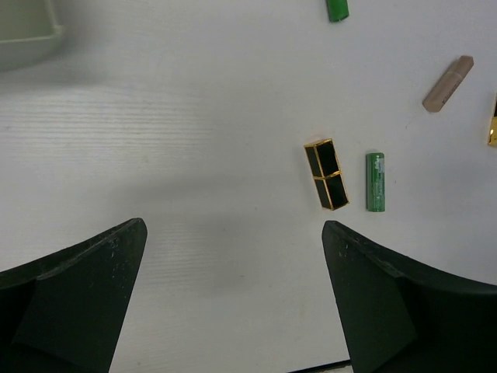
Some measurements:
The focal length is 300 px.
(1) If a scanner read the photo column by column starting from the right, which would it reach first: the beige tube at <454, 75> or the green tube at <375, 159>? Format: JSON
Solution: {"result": "the beige tube"}
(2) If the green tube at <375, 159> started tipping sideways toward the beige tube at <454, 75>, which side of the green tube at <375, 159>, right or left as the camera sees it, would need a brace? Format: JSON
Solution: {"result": "right"}
